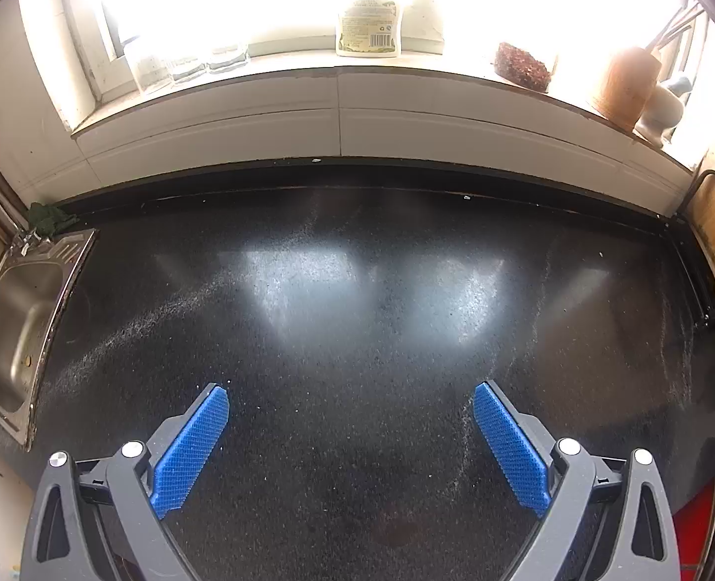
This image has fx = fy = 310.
Operator: Distance of the spot at pixel (331,444) relative to the black speckled countertop @ (357,324)? I need it in centimetres. Answer in a sentence.
Robot: The distance of the black speckled countertop @ (357,324) from the spot at pixel (331,444) is about 11.9 cm.
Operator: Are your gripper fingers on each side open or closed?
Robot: They are open.
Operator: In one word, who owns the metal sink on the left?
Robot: Unknown
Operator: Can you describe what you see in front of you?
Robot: I see a dark, speckled countertop with whitish smudges and bright reflections, and my two grippers with blue pads reach in from the bottom. A metal sink sits on the left. Behind the counter is a pale tiled wall below a bright windowsill holding clear glasses, a labelled container and a few other items.
Operator: So how far away from us is the black speckled countertop @ (357,324) in this picture? I need it in centimetres. Answer in a sentence.
Robot: The depth of the black speckled countertop @ (357,324) is 30.3 cm.
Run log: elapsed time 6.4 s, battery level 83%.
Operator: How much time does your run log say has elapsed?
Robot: The run log says 6.4 s have elapsed.
